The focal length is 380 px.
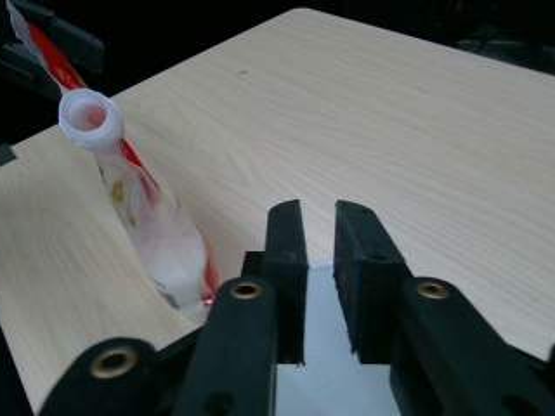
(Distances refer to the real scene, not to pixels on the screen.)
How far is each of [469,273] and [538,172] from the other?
0.137 metres

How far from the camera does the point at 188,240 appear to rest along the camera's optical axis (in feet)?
0.732

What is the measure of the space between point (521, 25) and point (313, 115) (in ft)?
5.353

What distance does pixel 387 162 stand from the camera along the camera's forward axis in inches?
14.65

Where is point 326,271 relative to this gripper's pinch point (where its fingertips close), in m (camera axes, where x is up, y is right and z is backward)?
(-0.041, 0.028, -0.181)

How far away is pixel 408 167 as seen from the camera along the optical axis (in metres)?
0.363

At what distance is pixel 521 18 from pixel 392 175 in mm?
1686

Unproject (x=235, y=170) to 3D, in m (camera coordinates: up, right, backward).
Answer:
(0.039, -0.044, -0.392)

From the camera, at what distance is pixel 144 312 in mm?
296

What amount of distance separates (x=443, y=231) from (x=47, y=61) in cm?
29.3

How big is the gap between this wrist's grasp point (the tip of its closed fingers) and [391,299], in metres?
0.039

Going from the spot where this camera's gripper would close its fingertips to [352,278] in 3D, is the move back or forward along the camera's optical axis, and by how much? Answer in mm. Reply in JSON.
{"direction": "back", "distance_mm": 30}

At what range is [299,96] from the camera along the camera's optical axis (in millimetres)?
471

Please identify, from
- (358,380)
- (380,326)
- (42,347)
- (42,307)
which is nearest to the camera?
(380,326)

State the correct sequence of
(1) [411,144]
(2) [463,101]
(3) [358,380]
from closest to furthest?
(3) [358,380] < (1) [411,144] < (2) [463,101]

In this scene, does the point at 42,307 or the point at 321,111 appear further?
the point at 321,111

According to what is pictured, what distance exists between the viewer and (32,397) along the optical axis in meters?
0.262

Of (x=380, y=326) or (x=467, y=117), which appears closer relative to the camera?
(x=380, y=326)

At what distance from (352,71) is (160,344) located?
0.399 m

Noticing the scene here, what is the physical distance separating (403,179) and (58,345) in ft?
1.055

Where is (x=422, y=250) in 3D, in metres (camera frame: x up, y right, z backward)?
(-0.034, 0.116, -0.299)

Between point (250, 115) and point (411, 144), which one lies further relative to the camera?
point (250, 115)

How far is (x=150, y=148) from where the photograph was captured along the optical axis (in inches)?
17.36

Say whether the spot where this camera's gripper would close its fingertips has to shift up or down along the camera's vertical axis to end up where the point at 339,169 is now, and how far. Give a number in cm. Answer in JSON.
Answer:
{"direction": "up", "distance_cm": 4.7}

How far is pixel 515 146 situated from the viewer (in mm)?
364

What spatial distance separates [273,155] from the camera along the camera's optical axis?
0.401 metres

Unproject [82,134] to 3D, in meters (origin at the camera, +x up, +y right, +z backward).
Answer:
(0.027, -0.071, -0.138)
